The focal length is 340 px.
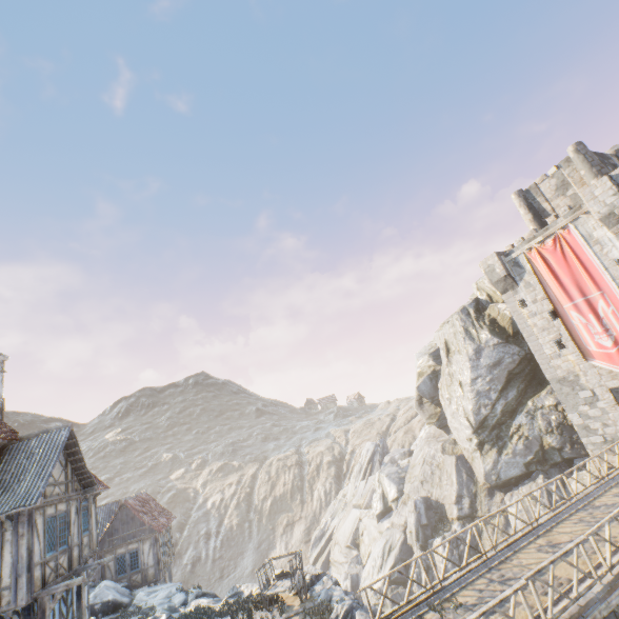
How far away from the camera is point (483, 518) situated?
14.5 metres

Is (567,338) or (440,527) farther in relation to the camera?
(440,527)

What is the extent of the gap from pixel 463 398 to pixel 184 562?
43.8m

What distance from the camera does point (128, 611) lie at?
19.6 metres

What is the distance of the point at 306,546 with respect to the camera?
4469cm

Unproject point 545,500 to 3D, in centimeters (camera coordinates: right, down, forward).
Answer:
(1610, 1303, 2361)

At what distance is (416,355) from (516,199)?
2052 centimetres

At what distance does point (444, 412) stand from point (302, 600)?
23.8 m

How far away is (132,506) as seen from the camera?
26220 millimetres

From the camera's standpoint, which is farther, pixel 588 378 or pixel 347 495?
pixel 347 495

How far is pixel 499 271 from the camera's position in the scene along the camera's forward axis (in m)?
24.9

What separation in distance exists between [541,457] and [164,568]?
29671mm

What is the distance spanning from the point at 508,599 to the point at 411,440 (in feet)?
152

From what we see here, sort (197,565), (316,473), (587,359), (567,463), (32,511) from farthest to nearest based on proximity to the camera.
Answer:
(316,473) → (197,565) → (567,463) → (587,359) → (32,511)

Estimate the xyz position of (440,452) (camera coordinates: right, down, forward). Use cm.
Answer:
(1334, 1455, 3497)

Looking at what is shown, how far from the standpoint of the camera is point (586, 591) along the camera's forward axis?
10.3 metres

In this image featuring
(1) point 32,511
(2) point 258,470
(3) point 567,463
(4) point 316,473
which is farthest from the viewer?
(2) point 258,470

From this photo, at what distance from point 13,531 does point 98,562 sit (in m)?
4.20

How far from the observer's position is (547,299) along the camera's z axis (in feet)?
74.4

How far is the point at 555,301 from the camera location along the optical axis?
22.2m

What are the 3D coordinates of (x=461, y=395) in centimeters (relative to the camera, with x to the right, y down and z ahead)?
(1320, 745, 2975)

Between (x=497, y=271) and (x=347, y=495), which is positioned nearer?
(x=497, y=271)

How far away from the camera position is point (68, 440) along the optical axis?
15701 millimetres
